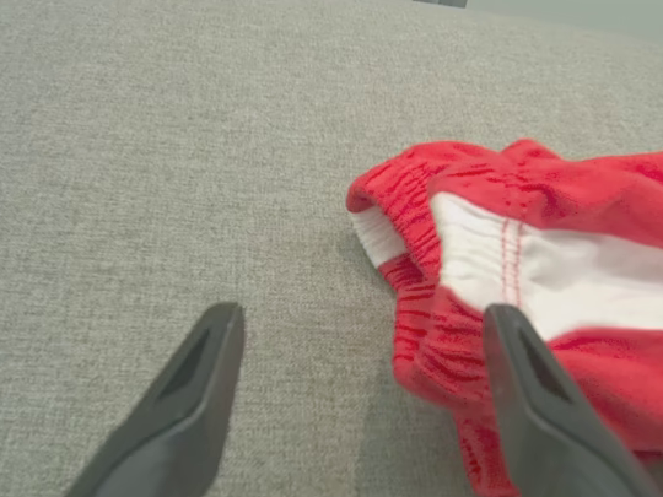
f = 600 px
How far do you reckon the surface at 302,371 is from the surface at 387,369?
Answer:
0.024 m.
Along the viewing direction, how far away is the surface at 16,227?
Answer:
0.183 m.
In terms of distance to the camera, which is greater: the surface at 197,38 or the surface at 488,205?
Answer:
The surface at 197,38.
How far from the surface at 197,38 is the surface at 580,117?
Answer:
0.183 m.
Measure how far the surface at 63,217 and the surface at 488,205 are from each other.
Answer:
0.127 m.
Camera distance of the surface at 387,369?
Answer:
0.164 m.
Say which is more distant from the camera: the surface at 580,117 or the surface at 302,371.
Answer:
The surface at 580,117.
